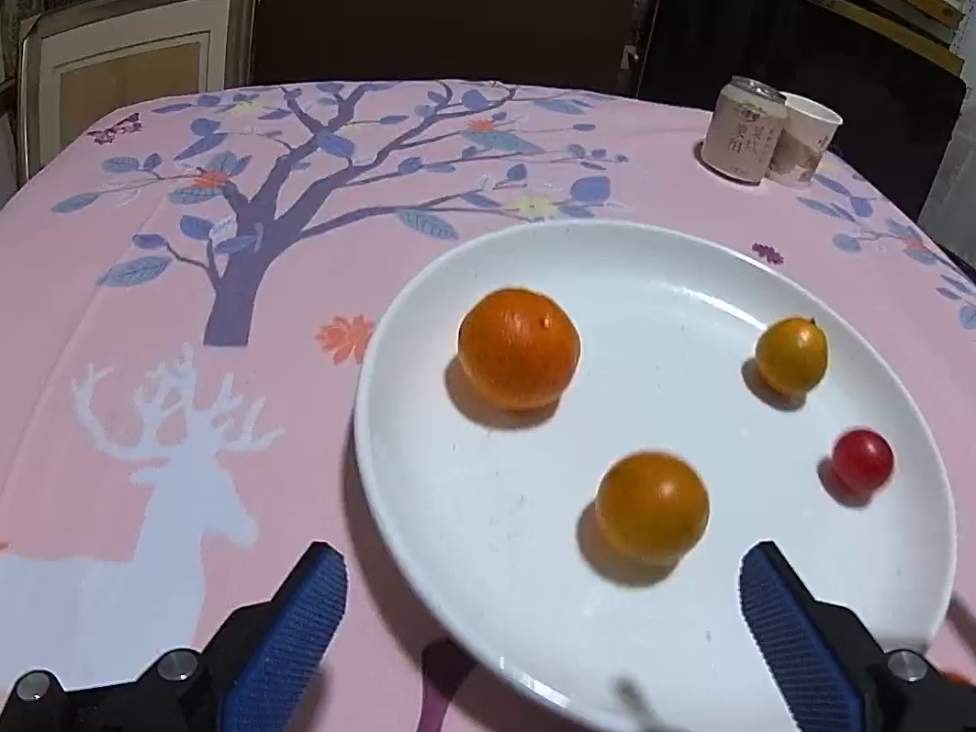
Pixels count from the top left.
**What depth would a depth sensor at the camera report for the small yellow citrus at pixel (791, 352), in m?**
0.248 m

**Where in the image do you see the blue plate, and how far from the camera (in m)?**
not in frame

**Point to a white plate, then give the depth in m.**
(734, 716), 0.144 m

**Where in the image can you see the pink tablecloth?**
(92, 311)

